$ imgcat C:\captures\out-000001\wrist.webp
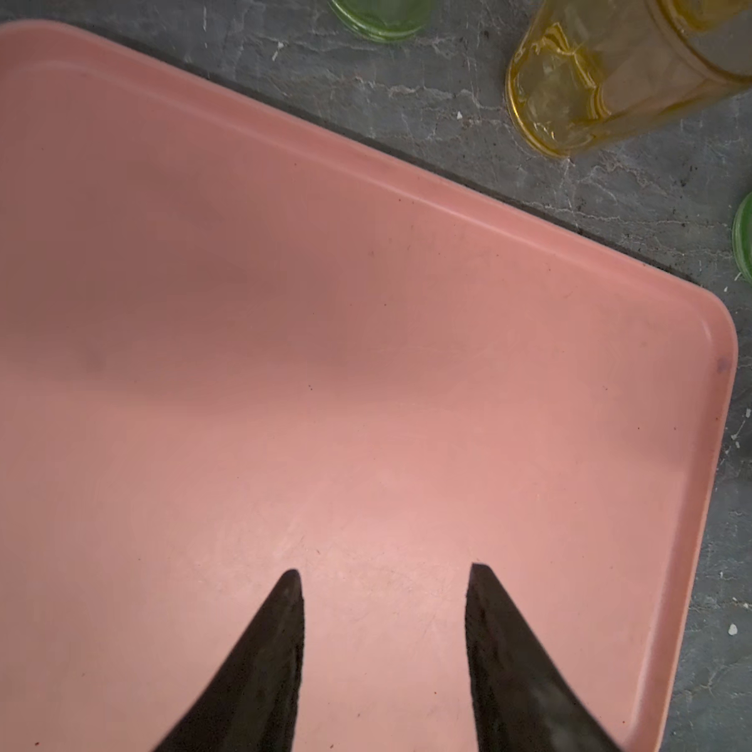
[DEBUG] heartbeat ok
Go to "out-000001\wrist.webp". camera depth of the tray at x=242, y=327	18.3 cm
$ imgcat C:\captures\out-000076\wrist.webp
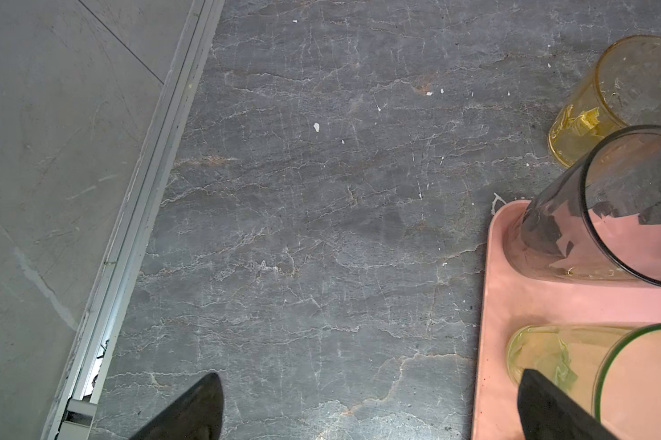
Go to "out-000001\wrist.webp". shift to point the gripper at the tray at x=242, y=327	6.1 cm left / 1.7 cm up
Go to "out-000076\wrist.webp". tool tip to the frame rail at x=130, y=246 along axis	23.3 cm
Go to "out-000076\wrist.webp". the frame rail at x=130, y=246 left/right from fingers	27.0 cm left
